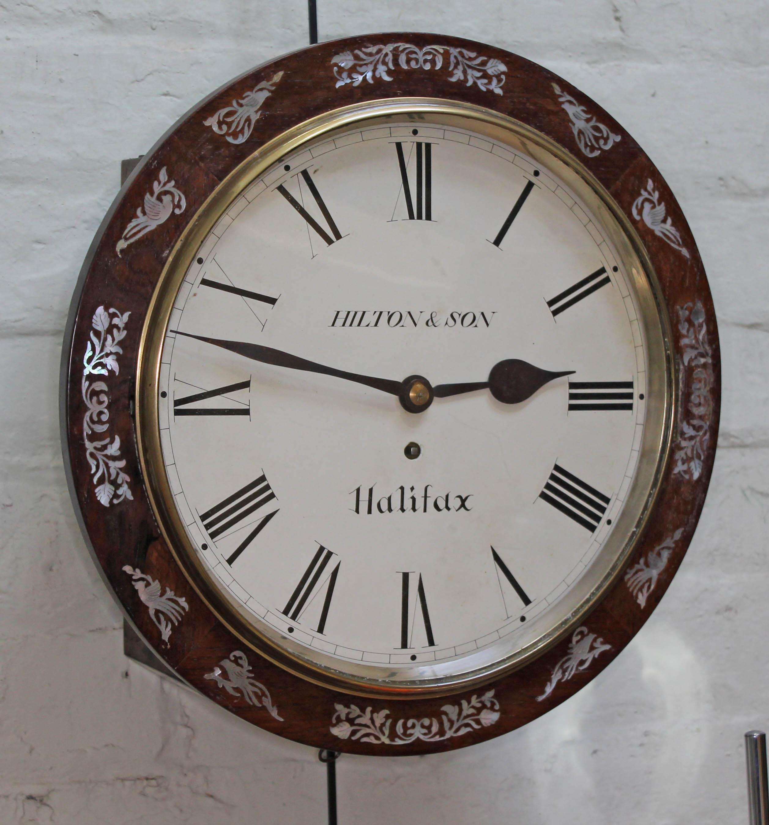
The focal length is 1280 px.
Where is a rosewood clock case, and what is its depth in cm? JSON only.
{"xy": [120, 340], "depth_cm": 67.0}
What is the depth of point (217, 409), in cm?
68.6
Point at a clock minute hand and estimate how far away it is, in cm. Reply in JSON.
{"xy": [296, 362], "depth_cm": 69.8}
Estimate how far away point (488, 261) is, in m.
0.726
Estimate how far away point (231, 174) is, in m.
0.680
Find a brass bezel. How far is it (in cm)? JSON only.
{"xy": [177, 275], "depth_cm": 67.4}
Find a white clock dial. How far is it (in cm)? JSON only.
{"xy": [430, 464], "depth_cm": 72.2}
